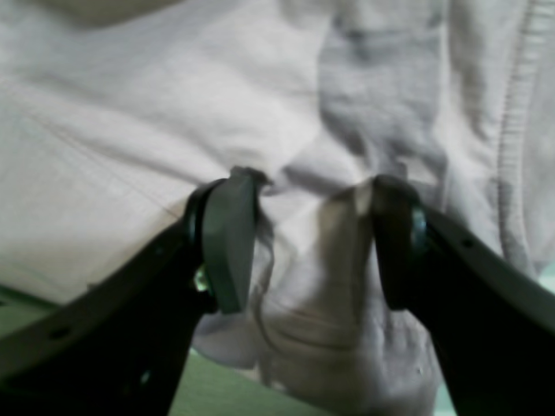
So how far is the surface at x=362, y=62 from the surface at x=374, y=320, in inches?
Roughly 3.5 inches in a straight line.
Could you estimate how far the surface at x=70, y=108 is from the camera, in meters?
Maybe 0.106 meters.
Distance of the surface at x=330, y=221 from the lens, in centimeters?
Maybe 10.9 centimeters.
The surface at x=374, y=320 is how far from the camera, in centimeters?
Roughly 11.3 centimeters.
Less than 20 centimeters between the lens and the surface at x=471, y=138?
Yes.
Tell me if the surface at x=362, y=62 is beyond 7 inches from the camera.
No.
